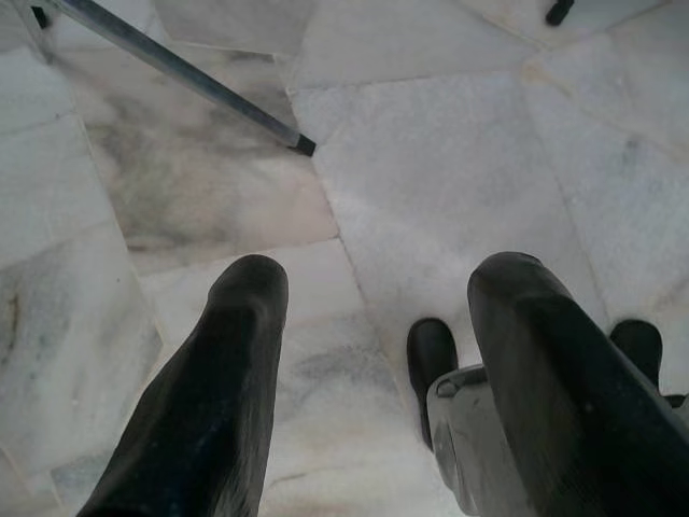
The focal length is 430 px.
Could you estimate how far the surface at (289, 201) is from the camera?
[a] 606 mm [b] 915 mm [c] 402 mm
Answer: a
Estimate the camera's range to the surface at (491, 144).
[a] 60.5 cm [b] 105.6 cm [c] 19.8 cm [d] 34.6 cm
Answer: a
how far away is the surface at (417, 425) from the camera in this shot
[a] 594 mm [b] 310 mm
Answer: a
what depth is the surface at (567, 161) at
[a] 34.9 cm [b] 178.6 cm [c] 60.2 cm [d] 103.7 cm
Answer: c
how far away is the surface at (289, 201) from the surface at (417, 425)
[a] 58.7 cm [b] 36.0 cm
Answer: b
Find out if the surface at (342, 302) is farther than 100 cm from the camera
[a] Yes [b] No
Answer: b
